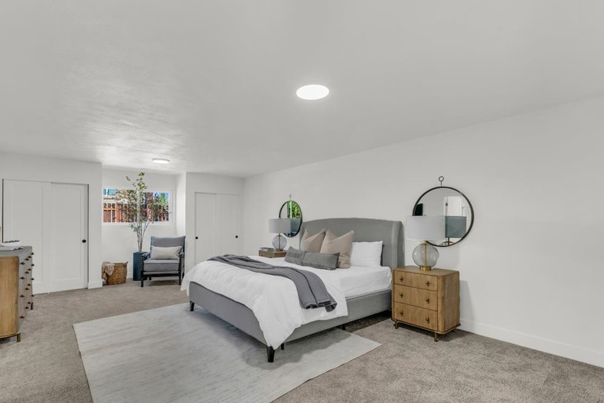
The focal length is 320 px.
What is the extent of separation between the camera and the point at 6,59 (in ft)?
7.29

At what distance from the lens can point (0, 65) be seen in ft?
7.61

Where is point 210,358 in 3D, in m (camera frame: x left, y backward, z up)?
(0.85, -2.95, -1.46)

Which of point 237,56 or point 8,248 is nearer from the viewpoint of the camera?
point 237,56

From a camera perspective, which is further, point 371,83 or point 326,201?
point 326,201

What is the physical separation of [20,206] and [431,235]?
633cm

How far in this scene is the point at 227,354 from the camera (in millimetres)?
3046

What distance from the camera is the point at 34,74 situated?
2436 millimetres

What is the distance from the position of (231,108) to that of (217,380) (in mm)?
2392

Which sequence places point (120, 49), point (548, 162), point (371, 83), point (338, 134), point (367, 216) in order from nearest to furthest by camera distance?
point (120, 49), point (371, 83), point (548, 162), point (338, 134), point (367, 216)

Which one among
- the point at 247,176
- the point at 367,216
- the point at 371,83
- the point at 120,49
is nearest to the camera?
the point at 120,49

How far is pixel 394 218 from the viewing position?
4.50 metres

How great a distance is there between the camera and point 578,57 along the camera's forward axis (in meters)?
2.17

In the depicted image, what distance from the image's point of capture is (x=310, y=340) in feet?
11.1

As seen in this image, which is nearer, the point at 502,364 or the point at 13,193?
the point at 502,364

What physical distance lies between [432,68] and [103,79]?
2402 mm

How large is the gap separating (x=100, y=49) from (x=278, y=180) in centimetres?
485

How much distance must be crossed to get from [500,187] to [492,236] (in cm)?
53

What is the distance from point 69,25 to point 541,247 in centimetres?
406

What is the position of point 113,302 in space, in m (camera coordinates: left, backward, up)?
(2.91, -4.99, -1.56)

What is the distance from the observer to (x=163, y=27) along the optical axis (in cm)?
183

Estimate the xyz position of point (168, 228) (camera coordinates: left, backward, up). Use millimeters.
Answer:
(3151, -7720, -645)

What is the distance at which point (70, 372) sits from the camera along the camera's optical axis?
105 inches
